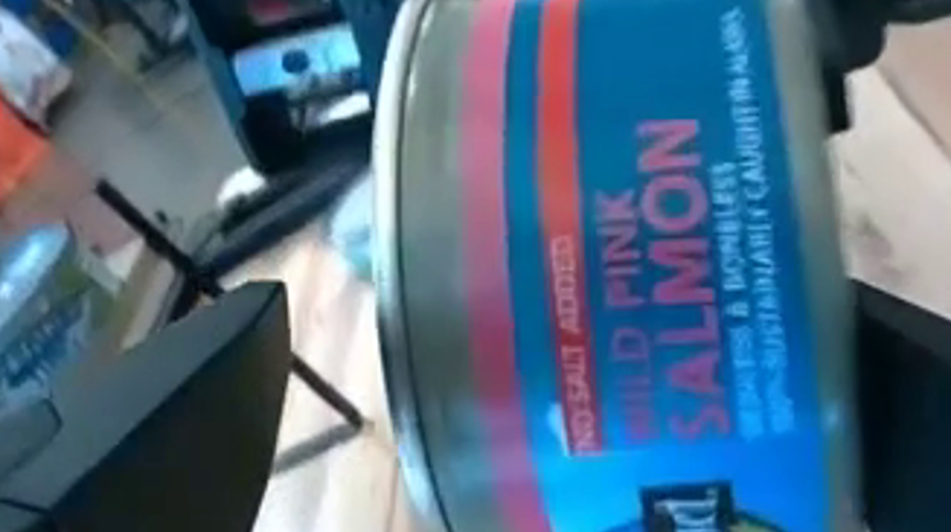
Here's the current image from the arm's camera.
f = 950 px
Is the tin located at (620, 309) less than 1 centimeter away from the gripper tips or not? (Y/N) N
